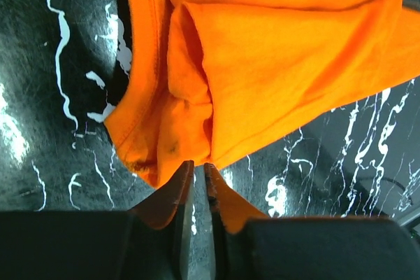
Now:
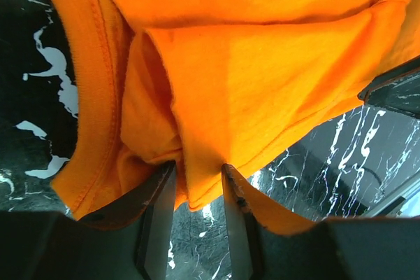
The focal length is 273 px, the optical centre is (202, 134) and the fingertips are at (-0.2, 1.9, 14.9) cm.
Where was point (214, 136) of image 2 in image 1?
[237, 99]
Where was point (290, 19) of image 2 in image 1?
[297, 6]
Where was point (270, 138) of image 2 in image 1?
[280, 113]
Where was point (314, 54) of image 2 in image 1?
[319, 39]
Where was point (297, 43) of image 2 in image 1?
[303, 26]
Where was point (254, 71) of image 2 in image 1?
[267, 48]
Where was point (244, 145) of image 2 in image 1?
[261, 113]
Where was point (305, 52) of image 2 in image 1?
[309, 34]
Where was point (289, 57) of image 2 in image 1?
[295, 36]
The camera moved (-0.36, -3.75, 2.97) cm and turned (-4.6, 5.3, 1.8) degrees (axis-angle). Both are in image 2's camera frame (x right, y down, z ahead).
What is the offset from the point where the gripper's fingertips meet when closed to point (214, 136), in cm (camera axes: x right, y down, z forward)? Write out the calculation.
Same point in image 1: (237, 99)
Lens distortion: small
Without the rotation = (237, 99) rotated by (4.6, -5.3, -1.8) degrees = (210, 76)
Parallax in y = 76 - 136 = -60 px
Pixels from centre = 76 - 134 = -58 px
Depth = (focal length * move down - pixels from centre * move ahead) / parallax = (273 * (-3.75) - (-58) * 2.97) / (-60) = (-1023.75 - (-172.26)) / (-60) = -851.49 / (-60) = 14.2 cm
Right of the camera = (x - centre x) * depth / focal length = (214 - 202) * 14.2 / 273 = 0.6 cm
Down from the camera = (y - centre y) * depth / focal length = (136 - 134) * 14.2 / 273 = 0.1 cm
From the fingertips = (right, down, depth) - fingertips = (0.6, 0.1, 14.2) - (-0.2, 1.9, 14.9) = (0.8, -1.8, -0.7) cm
Between the fingers? no
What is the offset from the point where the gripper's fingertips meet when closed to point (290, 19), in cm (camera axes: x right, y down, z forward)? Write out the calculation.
Same point in image 1: (297, 6)
Lens distortion: small
Without the rotation = (297, 6) rotated by (4.6, -5.3, -1.8) degrees = (268, -20)
Parallax in y = -20 - 19 = -39 px
Pixels from centre = -20 - 134 = -154 px
Depth = (focal length * move down - pixels from centre * move ahead) / parallax = (273 * (-3.75) - (-154) * 2.97) / (-39) = (-1023.75 - (-457.38)) / (-39) = -566.37 / (-39) = 14.5 cm
Right of the camera = (x - centre x) * depth / focal length = (290 - 202) * 14.5 / 273 = 4.7 cm
Down from the camera = (y - centre y) * depth / focal length = (19 - 134) * 14.5 / 273 = -6.1 cm
From the fingertips = (right, down, depth) - fingertips = (4.7, -6.1, 14.5) - (-0.2, 1.9, 14.9) = (4.9, -8.0, -0.4) cm
Between the fingers? no
